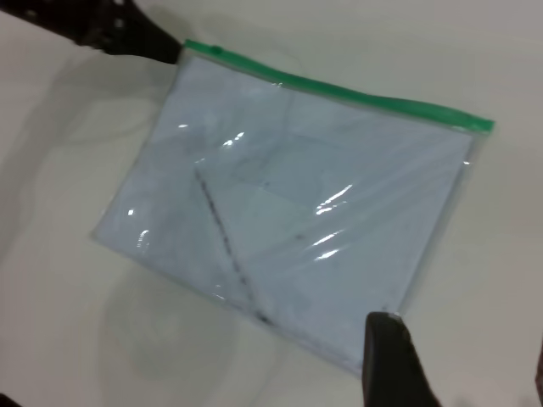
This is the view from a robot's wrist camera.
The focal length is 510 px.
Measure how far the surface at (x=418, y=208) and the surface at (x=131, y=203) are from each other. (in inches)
11.1 inches

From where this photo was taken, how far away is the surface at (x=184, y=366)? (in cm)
44.6 centimeters

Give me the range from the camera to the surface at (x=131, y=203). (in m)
0.528 meters

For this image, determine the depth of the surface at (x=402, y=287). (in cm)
40.6 centimeters

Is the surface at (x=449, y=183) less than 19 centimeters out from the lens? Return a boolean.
False

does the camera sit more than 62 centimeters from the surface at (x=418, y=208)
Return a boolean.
False

